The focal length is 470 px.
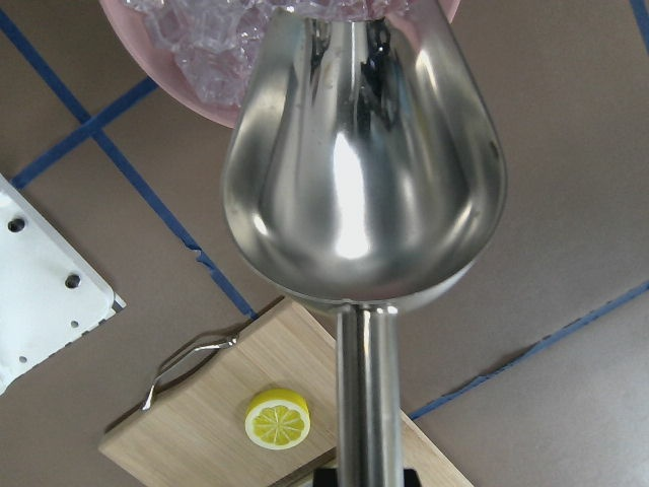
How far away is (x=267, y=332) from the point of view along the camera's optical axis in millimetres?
412

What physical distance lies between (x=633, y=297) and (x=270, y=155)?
0.46 meters

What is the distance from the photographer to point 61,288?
0.38 metres

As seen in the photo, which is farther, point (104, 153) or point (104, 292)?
point (104, 292)

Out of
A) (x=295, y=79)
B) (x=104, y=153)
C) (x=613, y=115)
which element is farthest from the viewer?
(x=613, y=115)

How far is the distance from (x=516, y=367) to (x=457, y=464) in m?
0.13

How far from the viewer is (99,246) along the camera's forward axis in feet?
1.27

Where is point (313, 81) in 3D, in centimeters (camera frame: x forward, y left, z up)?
(11.8, 0.3, 4.0)

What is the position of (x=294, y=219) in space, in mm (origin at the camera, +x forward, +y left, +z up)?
(118, 8, 6)

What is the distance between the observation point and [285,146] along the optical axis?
0.12 metres

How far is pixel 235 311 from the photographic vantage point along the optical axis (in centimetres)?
42.1

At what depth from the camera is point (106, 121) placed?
35.3cm

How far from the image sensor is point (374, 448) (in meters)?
0.10

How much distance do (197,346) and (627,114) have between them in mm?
416

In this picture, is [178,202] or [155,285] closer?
[178,202]

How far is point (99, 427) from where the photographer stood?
453mm

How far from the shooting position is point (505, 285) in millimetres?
435

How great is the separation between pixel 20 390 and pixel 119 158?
0.24 metres

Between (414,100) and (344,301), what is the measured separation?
0.05m

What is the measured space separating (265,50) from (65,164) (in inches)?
11.82

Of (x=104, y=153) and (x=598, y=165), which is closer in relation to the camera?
(x=104, y=153)

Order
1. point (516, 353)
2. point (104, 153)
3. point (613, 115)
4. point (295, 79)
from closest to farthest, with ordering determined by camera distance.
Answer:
point (295, 79) → point (104, 153) → point (613, 115) → point (516, 353)

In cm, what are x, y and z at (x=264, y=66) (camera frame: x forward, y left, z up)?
(12.5, 1.6, 4.7)
